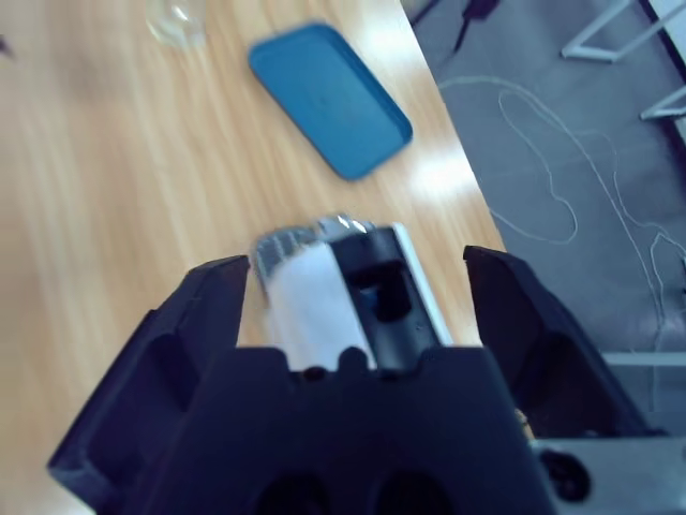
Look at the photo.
The spot at (579, 239) sits deeper in the scene than the spot at (427, 241), by 54 inches.
The spot at (359, 319) is at a depth of 7 inches.
Looking through the camera, the spot at (427, 20) is about 70 inches away.
The distance between the lens and the spot at (658, 127) is 102 inches.
The real-world distance between the spot at (427, 20) and the spot at (427, 241) is approximately 75 inches.
